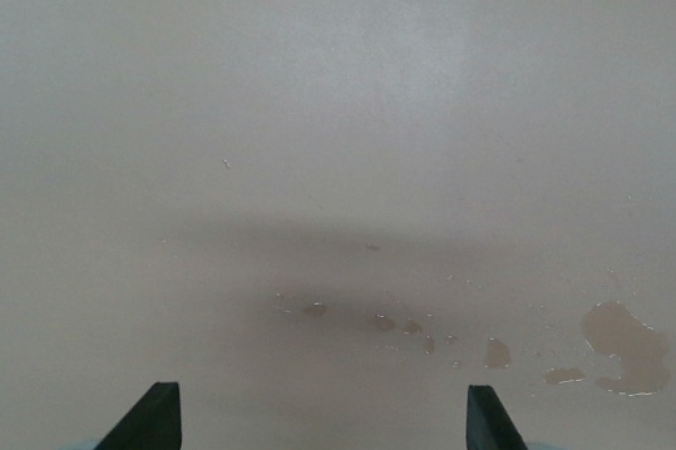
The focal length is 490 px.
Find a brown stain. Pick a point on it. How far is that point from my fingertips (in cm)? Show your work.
Where the fingertips would meet: pixel (325, 395), depth ~ 16.4 cm
Brown stain: pixel (612, 331), depth ~ 53.4 cm
Forward = object depth - fingertip depth = 53.4 - 16.4 = 37.0 cm
Right of the fingertips ~ 29.4 cm
Down from the fingertips ~ 7.0 cm
Total distance = sqrt(forward**2 + right**2 + down**2) = sqrt(37.0**2 + 29.4**2 + 7.0**2) = 47.8 cm
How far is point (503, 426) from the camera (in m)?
0.123
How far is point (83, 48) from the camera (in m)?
0.500
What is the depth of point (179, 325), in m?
0.547
